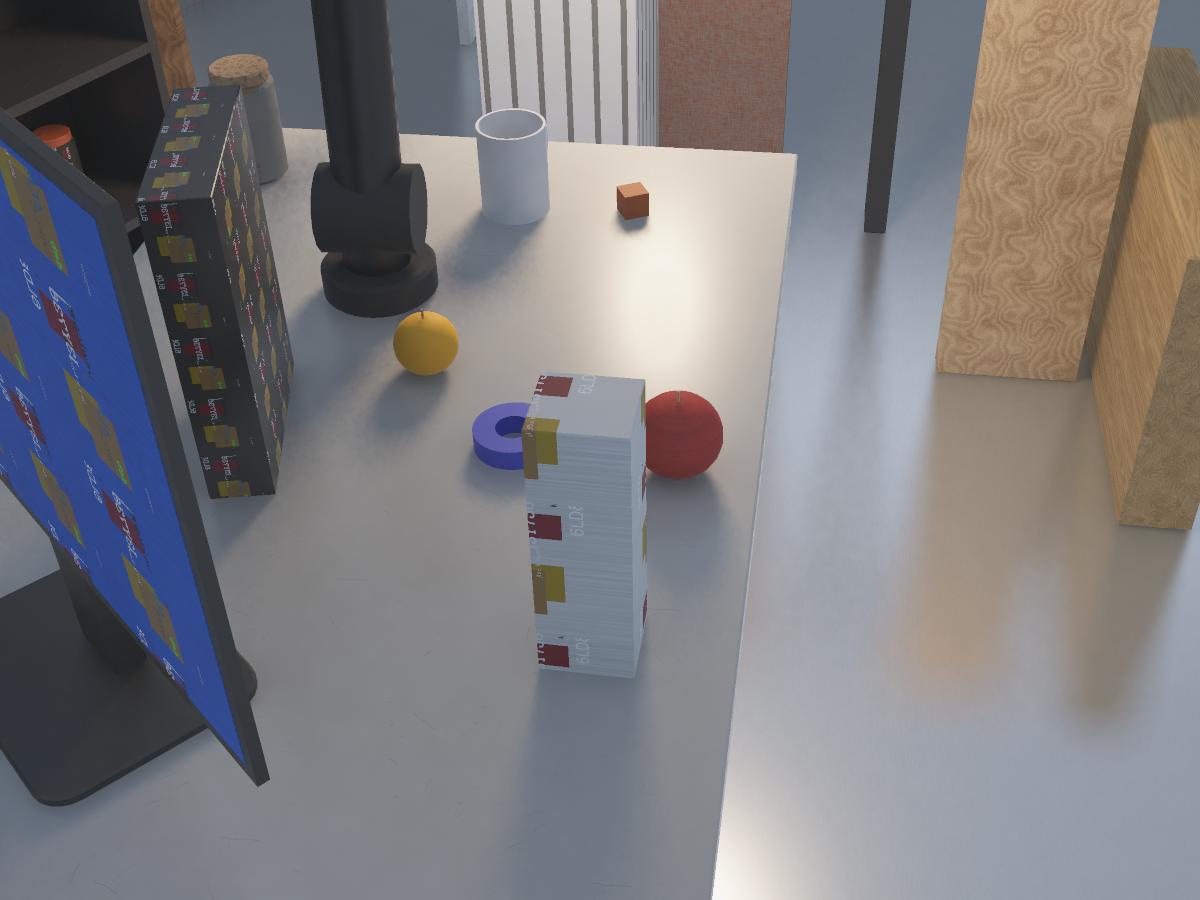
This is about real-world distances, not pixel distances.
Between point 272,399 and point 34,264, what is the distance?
55.1cm

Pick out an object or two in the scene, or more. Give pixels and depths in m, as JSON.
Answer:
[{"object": "mug", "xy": [513, 166], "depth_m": 1.526}, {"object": "box", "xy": [587, 521], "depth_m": 0.961}]

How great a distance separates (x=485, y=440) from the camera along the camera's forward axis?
124.4 centimetres

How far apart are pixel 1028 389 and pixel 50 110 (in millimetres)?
1902

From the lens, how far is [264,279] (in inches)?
49.00

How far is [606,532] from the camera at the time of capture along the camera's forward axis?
96.4 centimetres

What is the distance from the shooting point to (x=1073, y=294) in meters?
2.772

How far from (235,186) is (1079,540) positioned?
72.00 inches

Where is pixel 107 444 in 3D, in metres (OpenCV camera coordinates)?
(-0.250, -0.003, 0.732)

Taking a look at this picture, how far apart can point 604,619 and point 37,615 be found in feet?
1.448

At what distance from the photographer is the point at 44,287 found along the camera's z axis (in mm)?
696

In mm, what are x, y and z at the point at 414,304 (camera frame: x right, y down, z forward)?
(-184, -145, 1436)

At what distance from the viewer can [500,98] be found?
2.757 metres

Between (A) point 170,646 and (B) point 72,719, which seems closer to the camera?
(A) point 170,646

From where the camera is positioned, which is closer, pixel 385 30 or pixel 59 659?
pixel 59 659

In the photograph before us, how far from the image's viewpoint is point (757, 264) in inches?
58.81

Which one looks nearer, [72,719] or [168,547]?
[168,547]

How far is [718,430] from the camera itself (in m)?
1.197
